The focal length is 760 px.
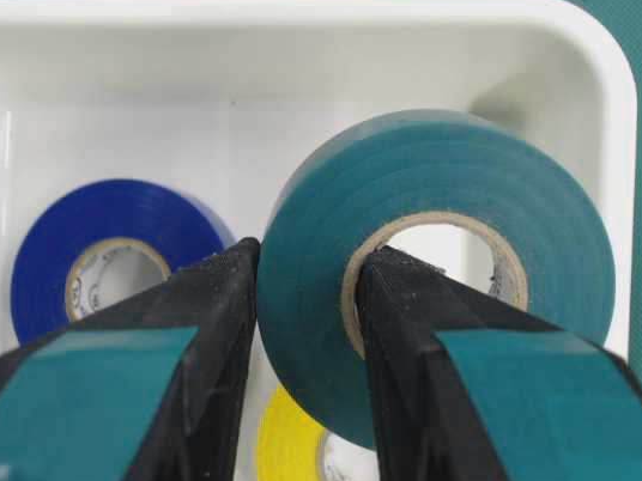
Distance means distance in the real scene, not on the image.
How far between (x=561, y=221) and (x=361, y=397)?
1.92 inches

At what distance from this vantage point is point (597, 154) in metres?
0.212

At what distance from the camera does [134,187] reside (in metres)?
0.241

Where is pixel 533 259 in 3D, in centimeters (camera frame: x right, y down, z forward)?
(3.8, 0.3, 13.7)

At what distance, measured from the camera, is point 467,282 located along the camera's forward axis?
24.4cm

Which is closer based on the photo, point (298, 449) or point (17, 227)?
point (298, 449)

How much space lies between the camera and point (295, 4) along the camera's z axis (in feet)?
0.680

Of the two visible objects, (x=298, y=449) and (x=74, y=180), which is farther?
(x=74, y=180)

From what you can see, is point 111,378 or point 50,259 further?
point 50,259

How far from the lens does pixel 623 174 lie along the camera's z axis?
0.685ft

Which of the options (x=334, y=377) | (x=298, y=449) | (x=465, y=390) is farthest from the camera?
(x=298, y=449)

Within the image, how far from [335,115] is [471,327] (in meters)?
0.160

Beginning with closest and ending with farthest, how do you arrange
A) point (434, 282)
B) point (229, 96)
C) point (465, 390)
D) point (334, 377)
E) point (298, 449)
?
point (465, 390) < point (434, 282) < point (334, 377) < point (298, 449) < point (229, 96)

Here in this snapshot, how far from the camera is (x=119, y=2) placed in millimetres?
211

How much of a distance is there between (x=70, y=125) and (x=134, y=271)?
0.056 metres

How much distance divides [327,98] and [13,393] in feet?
0.612

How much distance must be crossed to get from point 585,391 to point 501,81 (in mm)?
173

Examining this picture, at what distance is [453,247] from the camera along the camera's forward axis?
244 mm

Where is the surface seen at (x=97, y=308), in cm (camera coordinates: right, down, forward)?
(-7.6, 2.3, 25.5)

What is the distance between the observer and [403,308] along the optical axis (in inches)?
4.16

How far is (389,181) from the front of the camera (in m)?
0.135

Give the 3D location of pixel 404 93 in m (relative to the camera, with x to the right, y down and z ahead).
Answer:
(0.027, -0.047, 0.247)

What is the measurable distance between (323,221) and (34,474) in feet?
0.257
